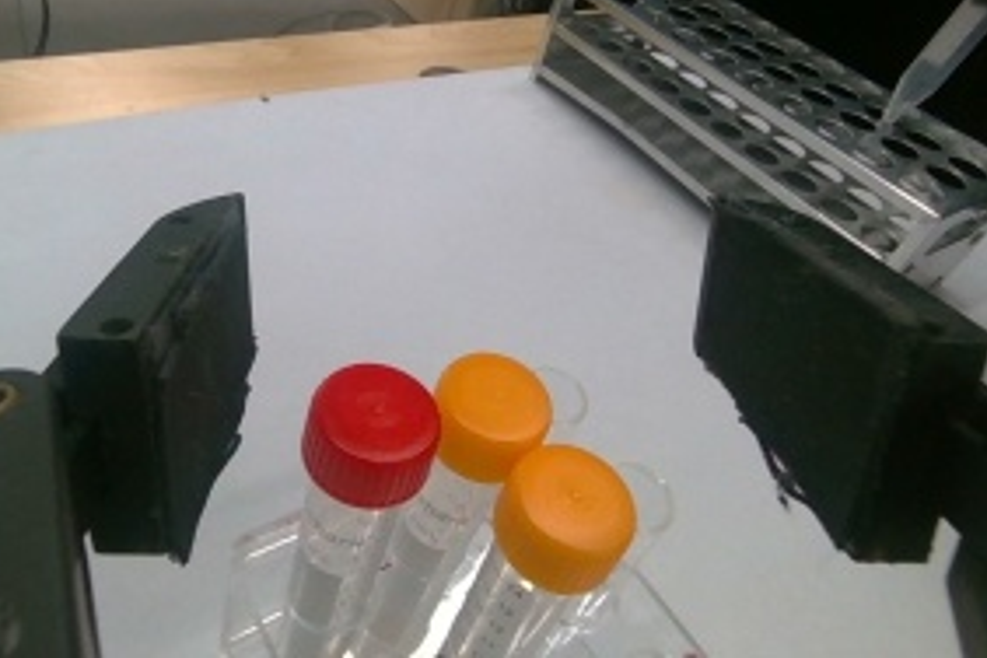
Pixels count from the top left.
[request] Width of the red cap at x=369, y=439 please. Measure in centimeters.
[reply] 1.9 cm
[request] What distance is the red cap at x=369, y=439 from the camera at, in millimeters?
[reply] 114 mm
